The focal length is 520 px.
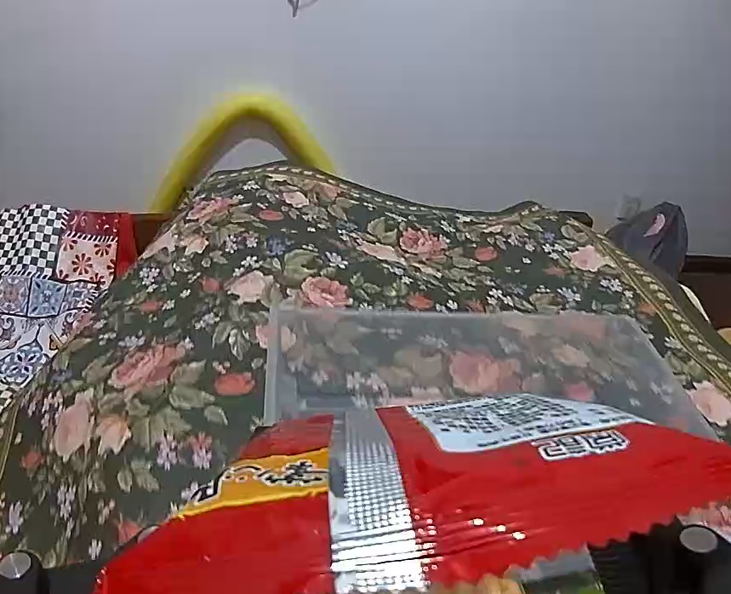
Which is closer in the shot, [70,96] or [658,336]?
[658,336]

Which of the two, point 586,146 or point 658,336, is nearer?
point 658,336

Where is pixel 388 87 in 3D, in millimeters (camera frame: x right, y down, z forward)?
(54, -591, 1393)

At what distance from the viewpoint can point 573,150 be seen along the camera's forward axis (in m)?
1.55

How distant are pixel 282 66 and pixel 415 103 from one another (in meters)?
0.39

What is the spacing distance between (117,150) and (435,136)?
3.114 feet

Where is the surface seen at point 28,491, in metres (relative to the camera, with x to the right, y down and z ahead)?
(-0.261, 0.144, 0.317)

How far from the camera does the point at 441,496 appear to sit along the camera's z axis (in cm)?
7.3

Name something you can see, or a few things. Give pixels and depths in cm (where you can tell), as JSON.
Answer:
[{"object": "red snack packet", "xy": [430, 484], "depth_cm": 7.7}, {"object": "clear plastic box", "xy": [472, 361]}, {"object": "floral bedspread", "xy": [345, 254], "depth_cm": 53.9}]

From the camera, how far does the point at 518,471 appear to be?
0.08 m

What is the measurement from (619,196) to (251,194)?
4.884 feet

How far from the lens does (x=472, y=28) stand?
131.4 centimetres

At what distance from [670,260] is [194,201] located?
141.5cm

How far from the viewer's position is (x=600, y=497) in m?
0.07

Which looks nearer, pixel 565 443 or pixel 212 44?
pixel 565 443

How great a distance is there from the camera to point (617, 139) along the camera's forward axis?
1550 millimetres

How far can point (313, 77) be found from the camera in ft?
4.44

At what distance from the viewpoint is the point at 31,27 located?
44.31 inches
